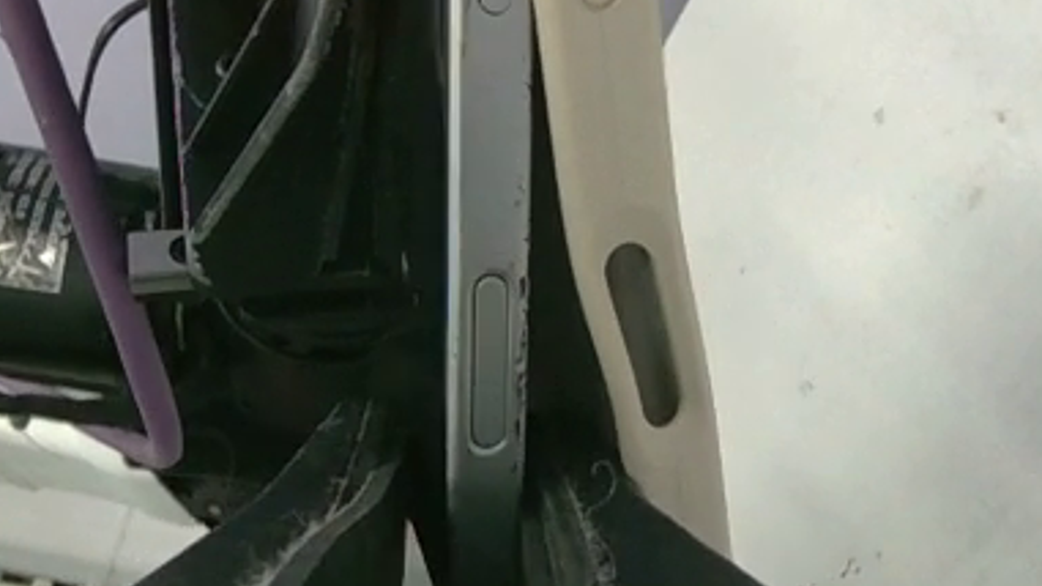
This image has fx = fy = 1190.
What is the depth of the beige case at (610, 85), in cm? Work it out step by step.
Real size ≈ 1.1 cm
Opposite edges: (544, 94), (664, 78)
Size in pixels = √((664 − 544)² + (94 − 78)²) = 121 px
Depth = focal length × real size / size in pixels = 1190 × 1.1 / 121 = 10.8 cm
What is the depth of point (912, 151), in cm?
48.0
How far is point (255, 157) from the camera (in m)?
0.17
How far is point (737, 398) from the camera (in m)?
0.54
